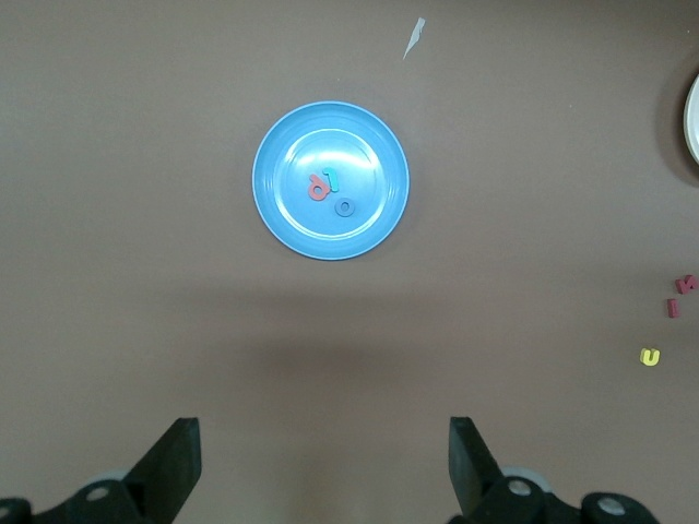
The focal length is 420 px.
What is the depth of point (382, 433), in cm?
60.8
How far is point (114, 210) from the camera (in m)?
0.54
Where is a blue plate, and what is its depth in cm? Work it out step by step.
Position in the image: (331, 179)
Edge pixels: (252, 180), (409, 180)
Size in the image = 409 - 252 = 157 px
True size ~ 19.8 cm
Distance from the camera = focal length * true size / size in the image = 420 * 19.8 / 157 = 53.0 cm
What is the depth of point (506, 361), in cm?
60.7
